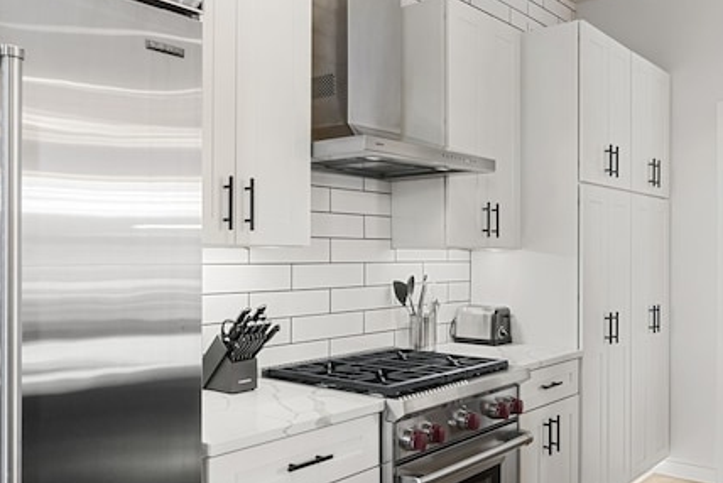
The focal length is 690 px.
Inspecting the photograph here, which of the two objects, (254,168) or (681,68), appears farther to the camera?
(681,68)

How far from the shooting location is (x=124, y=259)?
1.54 m

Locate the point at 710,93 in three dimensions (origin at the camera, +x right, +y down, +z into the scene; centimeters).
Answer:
(210, -89, 400)

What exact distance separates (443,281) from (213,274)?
135cm

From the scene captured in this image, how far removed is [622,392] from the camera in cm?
356

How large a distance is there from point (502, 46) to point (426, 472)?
6.68ft

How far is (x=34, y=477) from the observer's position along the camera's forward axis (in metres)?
1.40

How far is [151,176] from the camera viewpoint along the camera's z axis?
1.59 metres

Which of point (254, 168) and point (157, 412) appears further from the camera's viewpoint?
point (254, 168)

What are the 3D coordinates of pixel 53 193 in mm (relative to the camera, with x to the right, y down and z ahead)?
(-606, -94, 1436)

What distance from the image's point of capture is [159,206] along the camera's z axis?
1.60 meters

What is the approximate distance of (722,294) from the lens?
3.93 m

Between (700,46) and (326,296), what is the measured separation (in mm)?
2861

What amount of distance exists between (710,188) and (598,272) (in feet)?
3.89

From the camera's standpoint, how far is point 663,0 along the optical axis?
13.8 ft

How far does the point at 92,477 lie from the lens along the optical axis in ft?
4.86

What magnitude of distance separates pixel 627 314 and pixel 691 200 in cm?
96

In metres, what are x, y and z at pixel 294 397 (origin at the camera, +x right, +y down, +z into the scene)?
(-0.20, 0.49, 2.17)

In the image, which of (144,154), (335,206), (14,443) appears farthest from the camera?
(335,206)

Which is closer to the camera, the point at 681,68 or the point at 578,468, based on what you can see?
the point at 578,468

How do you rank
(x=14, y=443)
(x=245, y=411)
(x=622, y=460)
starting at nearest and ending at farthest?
(x=14, y=443)
(x=245, y=411)
(x=622, y=460)

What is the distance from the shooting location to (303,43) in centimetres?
237

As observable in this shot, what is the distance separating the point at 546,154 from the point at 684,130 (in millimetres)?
1359
